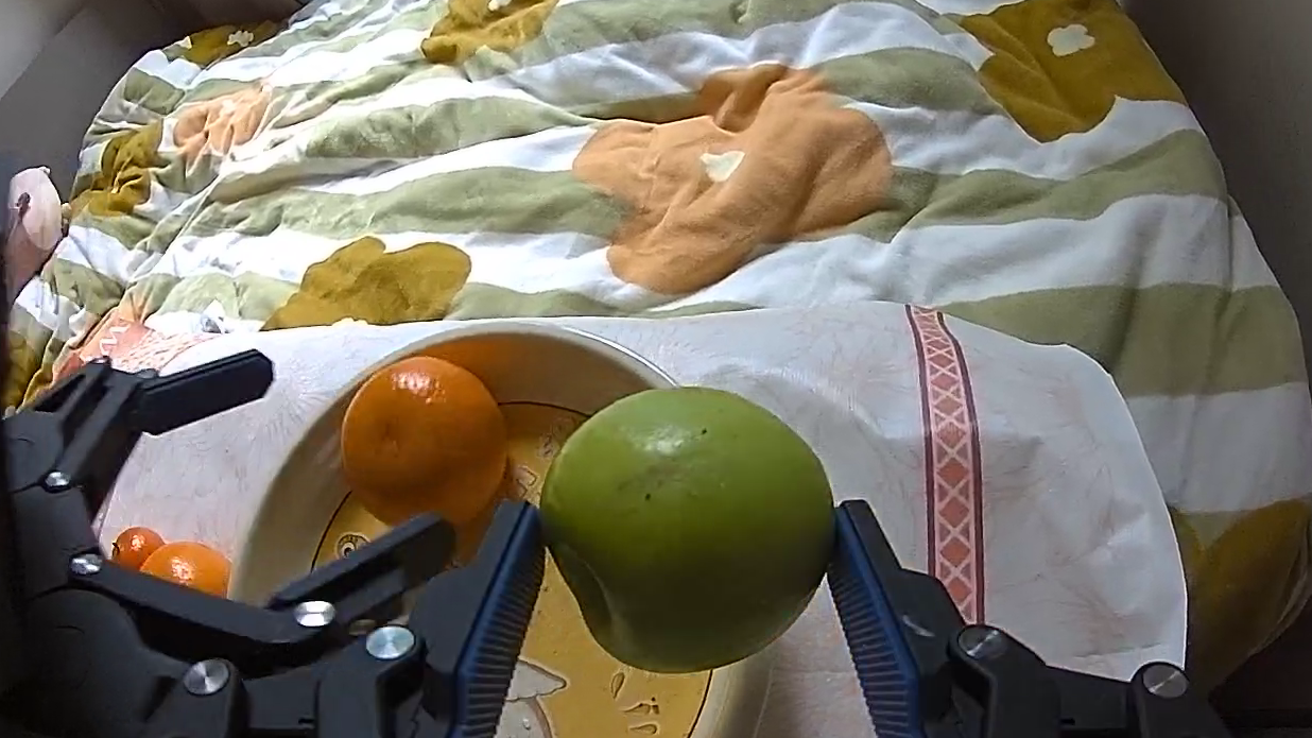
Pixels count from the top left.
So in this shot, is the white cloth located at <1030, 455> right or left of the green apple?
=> right
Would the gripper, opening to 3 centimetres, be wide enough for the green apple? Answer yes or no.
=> no
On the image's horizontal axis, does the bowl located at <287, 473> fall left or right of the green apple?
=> left
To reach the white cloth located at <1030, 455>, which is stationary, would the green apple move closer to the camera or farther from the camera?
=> farther
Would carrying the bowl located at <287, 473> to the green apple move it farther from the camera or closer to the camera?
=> closer
